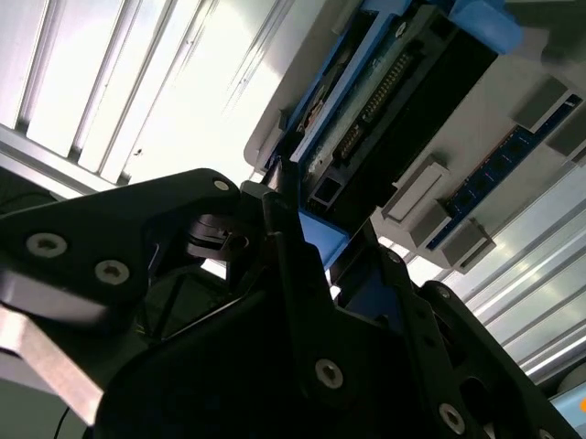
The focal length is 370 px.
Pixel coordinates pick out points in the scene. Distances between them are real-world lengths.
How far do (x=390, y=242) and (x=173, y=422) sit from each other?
281 mm

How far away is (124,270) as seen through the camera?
68 millimetres

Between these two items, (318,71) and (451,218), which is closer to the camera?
(318,71)

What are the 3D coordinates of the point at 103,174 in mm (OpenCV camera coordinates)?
(-150, -35, 288)

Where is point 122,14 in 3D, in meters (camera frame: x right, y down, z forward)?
(-0.108, -0.131, 0.230)

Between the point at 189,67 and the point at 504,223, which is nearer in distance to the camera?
the point at 189,67

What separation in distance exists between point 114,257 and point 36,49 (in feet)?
0.83

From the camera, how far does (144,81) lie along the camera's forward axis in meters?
0.25

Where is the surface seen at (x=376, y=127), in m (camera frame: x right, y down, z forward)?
(0.028, -0.029, 0.118)

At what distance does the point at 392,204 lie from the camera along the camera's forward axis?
0.28 meters

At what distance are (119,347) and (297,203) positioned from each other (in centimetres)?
7.0

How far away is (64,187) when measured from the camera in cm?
29.0

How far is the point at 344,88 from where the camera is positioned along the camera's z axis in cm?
13.9

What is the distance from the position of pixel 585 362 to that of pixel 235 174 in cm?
40.8

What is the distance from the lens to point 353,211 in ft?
0.42

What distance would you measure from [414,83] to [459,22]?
0.02m

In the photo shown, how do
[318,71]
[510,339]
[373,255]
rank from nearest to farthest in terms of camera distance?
[373,255]
[318,71]
[510,339]

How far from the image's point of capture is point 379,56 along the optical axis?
4.84 inches

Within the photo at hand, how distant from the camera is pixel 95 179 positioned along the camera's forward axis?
28.9cm

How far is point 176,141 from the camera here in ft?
0.90

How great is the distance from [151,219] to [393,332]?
0.06 m

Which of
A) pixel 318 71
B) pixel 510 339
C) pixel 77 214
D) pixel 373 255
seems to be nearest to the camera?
pixel 77 214
